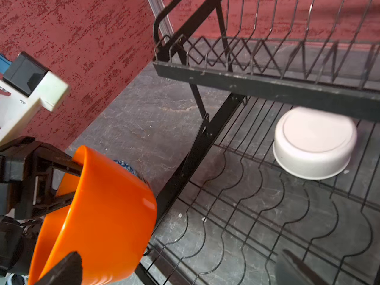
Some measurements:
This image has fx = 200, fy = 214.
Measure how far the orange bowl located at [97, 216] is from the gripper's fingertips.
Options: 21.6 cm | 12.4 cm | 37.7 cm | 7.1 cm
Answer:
7.1 cm
